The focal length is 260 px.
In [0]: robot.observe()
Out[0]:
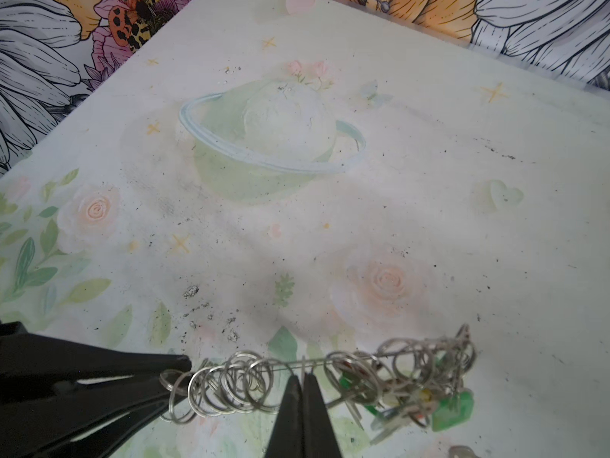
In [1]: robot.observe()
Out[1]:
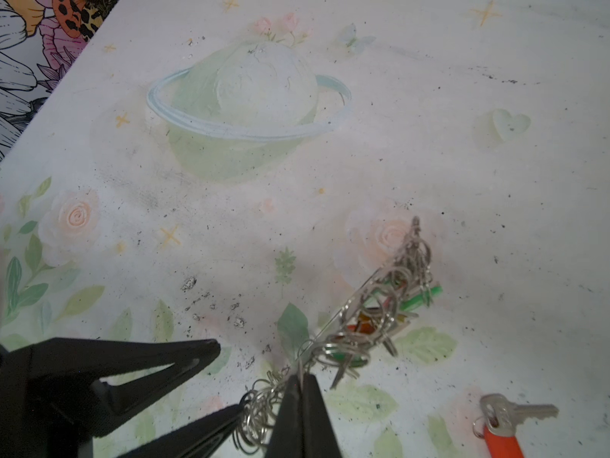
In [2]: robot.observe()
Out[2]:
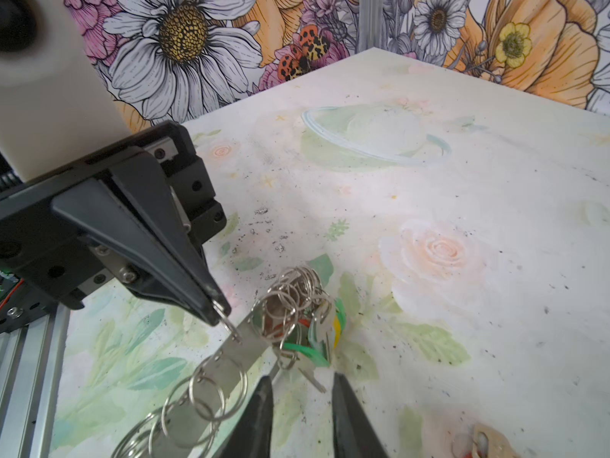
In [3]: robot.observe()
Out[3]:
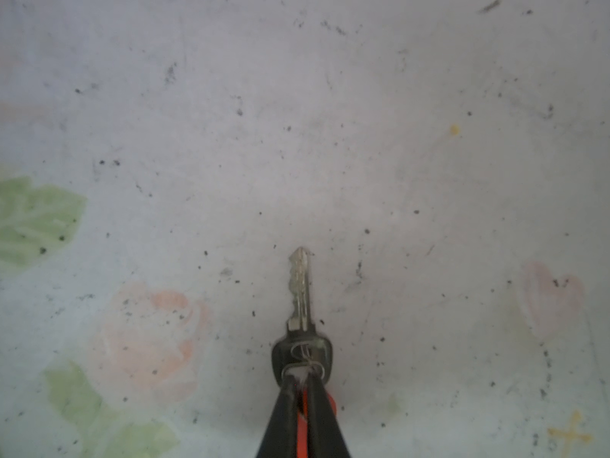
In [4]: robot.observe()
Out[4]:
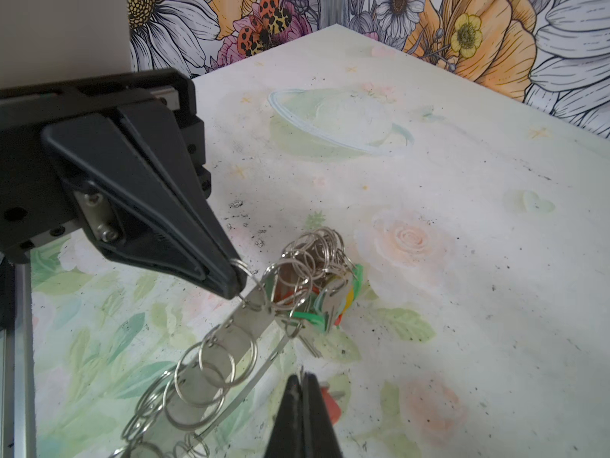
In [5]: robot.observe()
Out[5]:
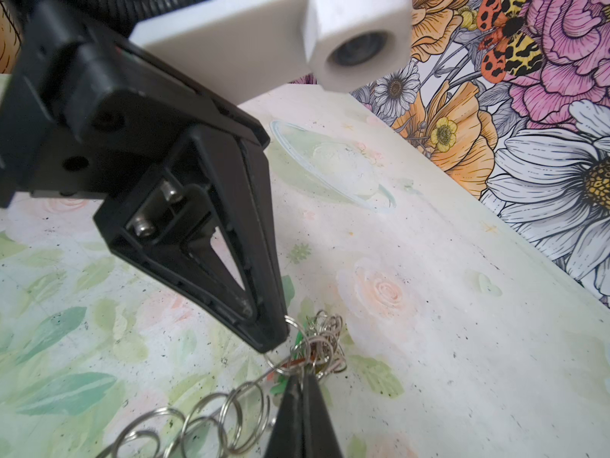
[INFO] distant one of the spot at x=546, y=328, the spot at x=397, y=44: spot at x=546, y=328
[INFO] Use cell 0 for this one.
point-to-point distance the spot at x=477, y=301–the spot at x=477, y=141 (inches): 7.1
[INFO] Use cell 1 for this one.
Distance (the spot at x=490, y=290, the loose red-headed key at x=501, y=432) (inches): 4.0
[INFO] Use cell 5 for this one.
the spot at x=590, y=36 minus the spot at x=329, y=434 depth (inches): 12.4
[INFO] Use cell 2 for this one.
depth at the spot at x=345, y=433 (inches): 2.5
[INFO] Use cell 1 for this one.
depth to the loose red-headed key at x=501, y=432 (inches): 7.5
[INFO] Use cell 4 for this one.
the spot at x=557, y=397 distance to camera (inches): 7.7
